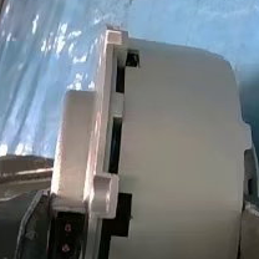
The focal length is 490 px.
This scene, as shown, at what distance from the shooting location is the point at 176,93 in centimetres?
11.5

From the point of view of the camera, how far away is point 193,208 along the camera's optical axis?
0.329 ft

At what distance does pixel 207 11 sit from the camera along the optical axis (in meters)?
0.201

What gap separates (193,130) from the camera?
0.358ft

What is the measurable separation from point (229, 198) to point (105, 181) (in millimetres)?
26

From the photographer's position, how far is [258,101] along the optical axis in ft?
0.508

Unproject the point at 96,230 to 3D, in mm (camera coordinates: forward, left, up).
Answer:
(96, 7, -20)

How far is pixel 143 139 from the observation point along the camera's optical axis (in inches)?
4.15

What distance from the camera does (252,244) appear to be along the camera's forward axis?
9.4 centimetres

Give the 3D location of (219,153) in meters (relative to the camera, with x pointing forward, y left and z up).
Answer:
(0.107, -0.019, -0.005)

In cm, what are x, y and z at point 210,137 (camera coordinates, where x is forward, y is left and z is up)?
(10.9, -1.7, -0.2)

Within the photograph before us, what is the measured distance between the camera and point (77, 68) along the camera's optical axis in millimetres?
337

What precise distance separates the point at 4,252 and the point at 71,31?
323 millimetres

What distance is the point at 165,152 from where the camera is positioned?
10.4cm
